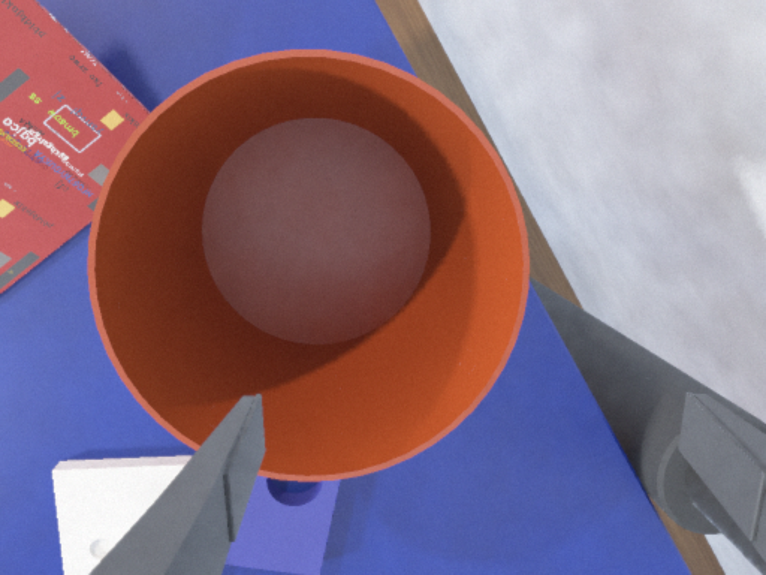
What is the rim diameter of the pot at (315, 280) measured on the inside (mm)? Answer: 170
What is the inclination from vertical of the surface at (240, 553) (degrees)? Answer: 90
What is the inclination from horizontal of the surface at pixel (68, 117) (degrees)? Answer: 37
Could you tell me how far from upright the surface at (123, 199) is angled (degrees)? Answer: 2
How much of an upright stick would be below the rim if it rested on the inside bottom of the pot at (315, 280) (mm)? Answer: 139
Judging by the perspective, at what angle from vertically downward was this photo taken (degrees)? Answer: 13
